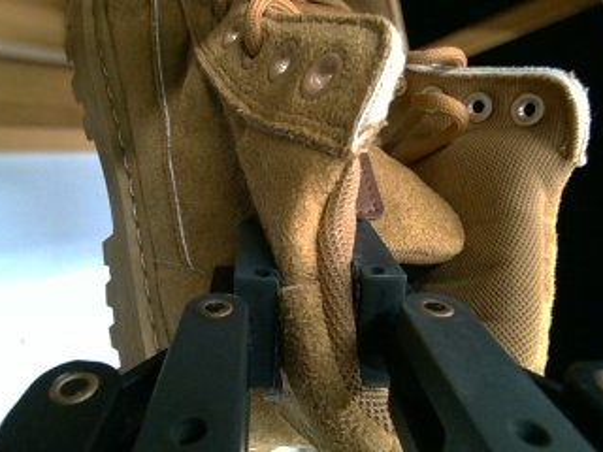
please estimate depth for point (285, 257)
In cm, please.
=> ~8.5 centimetres
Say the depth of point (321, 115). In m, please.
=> ~0.085 metres
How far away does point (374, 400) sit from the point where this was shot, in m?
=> ~0.086 metres
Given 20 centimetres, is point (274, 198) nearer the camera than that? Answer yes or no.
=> yes
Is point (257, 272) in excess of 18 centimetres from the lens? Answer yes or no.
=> no
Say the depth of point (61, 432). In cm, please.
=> ~4.8 centimetres
